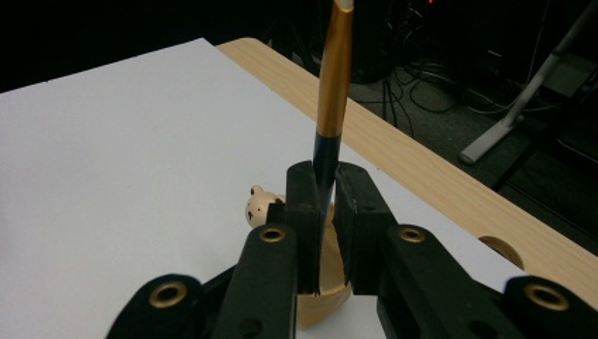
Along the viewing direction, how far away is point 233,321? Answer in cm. approx. 4.8 centimetres
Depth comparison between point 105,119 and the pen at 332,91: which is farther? point 105,119
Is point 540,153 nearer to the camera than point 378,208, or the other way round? point 378,208
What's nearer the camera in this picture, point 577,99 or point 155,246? point 155,246
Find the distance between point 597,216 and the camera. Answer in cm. approx. 113.4 centimetres
